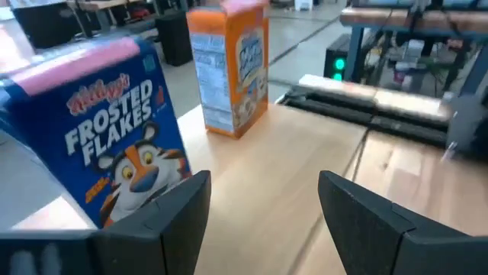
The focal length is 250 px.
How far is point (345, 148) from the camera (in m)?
0.236
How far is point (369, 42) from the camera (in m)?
1.878
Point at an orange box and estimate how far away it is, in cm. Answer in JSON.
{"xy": [228, 69], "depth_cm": 21.0}
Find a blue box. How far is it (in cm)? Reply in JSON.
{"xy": [114, 153], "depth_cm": 13.2}
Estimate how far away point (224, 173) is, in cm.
22.2
